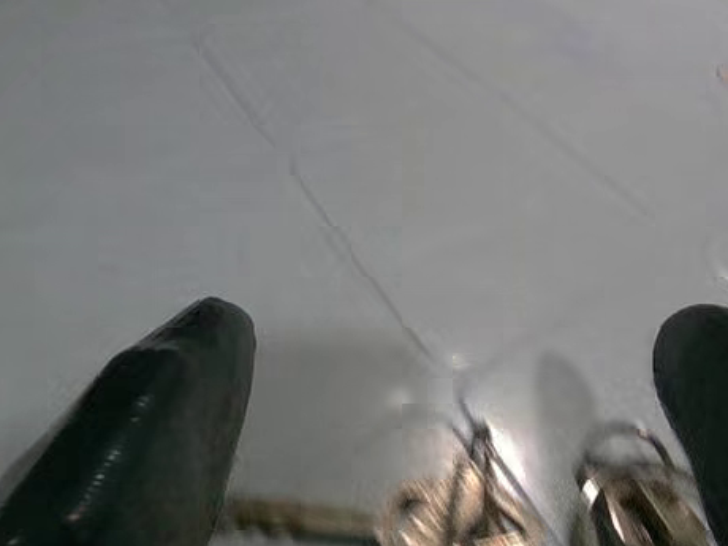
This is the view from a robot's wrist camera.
(1) What's the 3D distance pixel [296, 288] to pixel [192, 147]?
(A) 4 centimeters
(B) 16 centimeters
(C) 8 centimeters
Solution: C
(2) What's the range from the camera to pixel [355, 404]?
(A) 31 centimeters
(B) 46 centimeters
(C) 21 centimeters
(D) 14 centimeters
Solution: D
(3) So how far away from us is pixel [296, 288] in this picture?
(A) 35 centimeters
(B) 17 centimeters
(C) 8 centimeters
(D) 71 centimeters
Solution: B
(4) Is it pixel [348, 312] or pixel [13, 29] that's closer to the camera?
(A) pixel [13, 29]
(B) pixel [348, 312]
Solution: B
(5) quick q: pixel [418, 310] farther from cam than pixel [557, 238]?
(A) Yes
(B) No
Solution: B
(6) Distance of pixel [348, 312] relative to pixel [13, 29]?
(A) 20 centimeters
(B) 12 centimeters
Solution: A
(7) Can you tell how far pixel [192, 147] is from the camera?
(A) 22 centimeters
(B) 36 centimeters
Solution: A
